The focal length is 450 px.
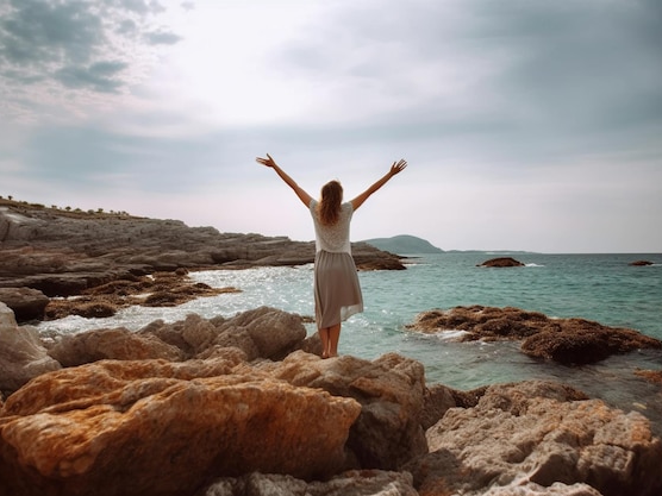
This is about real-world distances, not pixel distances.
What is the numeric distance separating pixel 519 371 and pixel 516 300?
16813 millimetres

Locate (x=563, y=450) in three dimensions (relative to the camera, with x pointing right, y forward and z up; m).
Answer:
(2.09, 4.01, -1.82)

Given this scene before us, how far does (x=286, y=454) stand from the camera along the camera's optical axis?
3762 millimetres

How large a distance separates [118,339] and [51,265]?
2721cm

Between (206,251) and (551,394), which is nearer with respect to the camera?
(551,394)

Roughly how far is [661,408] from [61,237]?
213 feet

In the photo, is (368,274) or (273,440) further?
(368,274)

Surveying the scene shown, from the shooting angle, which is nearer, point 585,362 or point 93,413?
point 93,413

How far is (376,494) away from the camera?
133 inches

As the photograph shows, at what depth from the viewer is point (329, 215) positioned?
6.79 meters

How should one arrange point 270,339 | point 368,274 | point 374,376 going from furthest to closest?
point 368,274 > point 270,339 > point 374,376

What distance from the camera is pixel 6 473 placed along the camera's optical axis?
3.27 metres

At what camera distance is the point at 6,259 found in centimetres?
2733

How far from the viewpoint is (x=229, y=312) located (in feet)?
66.4

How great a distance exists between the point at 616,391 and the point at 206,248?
2338 inches

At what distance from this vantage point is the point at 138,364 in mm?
4616

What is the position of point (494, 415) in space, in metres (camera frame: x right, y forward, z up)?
(2.03, 5.53, -2.08)

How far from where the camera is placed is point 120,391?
369cm

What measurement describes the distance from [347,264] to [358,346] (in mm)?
6767

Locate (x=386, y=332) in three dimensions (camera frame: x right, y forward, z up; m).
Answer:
(1.95, 15.75, -2.98)

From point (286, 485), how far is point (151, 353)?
4.16m

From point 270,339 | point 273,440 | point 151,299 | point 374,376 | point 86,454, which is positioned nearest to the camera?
point 86,454

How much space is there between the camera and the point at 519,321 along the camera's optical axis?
15909 millimetres
